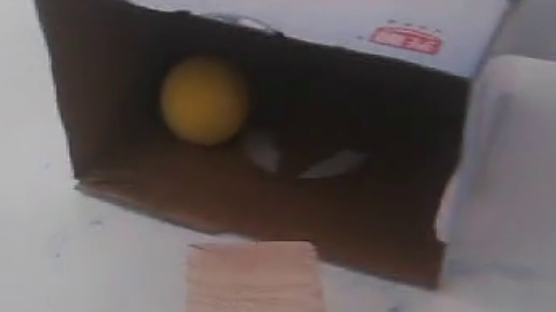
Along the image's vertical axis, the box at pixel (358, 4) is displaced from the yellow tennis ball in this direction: up.
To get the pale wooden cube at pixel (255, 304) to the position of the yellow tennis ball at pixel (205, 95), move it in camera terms 0.027 m left, 0.119 m up and 0.174 m forward.
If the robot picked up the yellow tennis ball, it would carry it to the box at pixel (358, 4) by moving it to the right in the frame.
